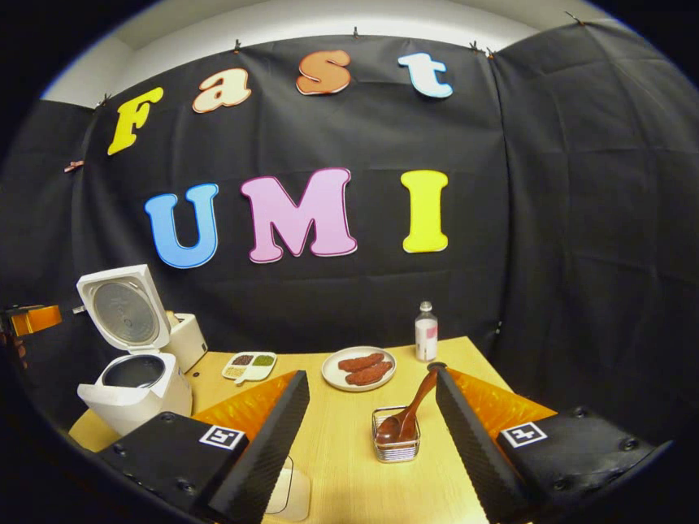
the point at (357, 160) camera distance: 0.779 m.
shallower of the point at (581, 315) and the point at (338, 98): The point at (581, 315).
measured depth of the point at (525, 150): 0.732 m.
